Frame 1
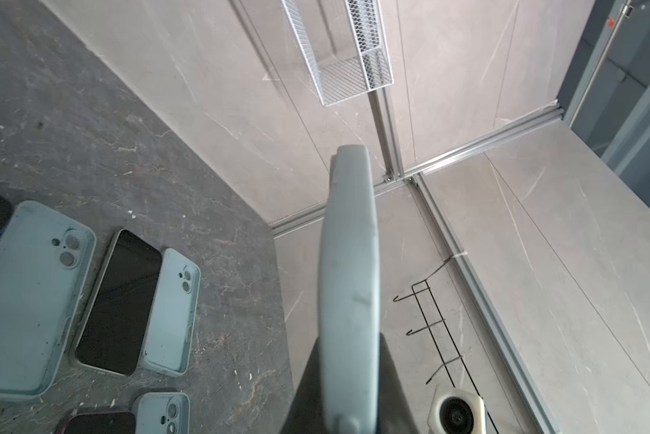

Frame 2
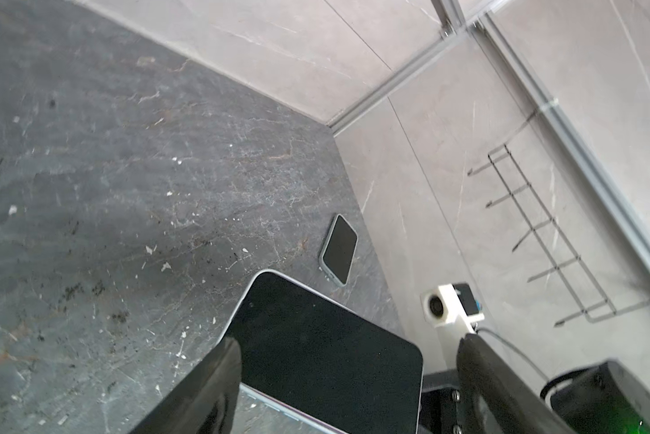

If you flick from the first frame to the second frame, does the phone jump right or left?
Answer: right
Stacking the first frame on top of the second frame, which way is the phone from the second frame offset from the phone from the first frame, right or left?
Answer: right
